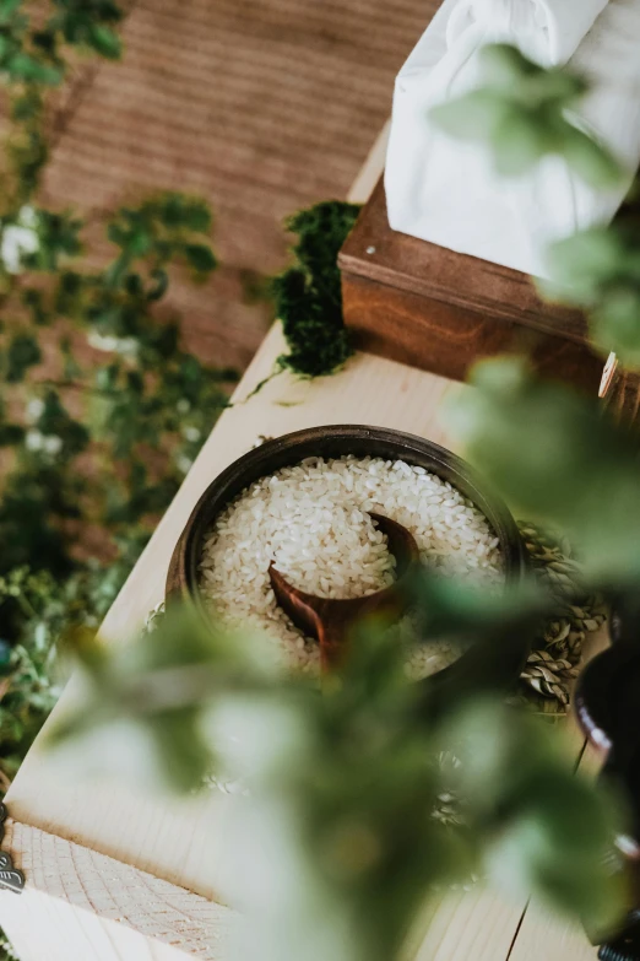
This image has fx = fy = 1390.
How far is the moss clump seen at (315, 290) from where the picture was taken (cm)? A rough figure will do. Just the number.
109
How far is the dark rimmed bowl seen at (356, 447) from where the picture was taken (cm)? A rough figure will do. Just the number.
91
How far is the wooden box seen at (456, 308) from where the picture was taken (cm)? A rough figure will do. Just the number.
99
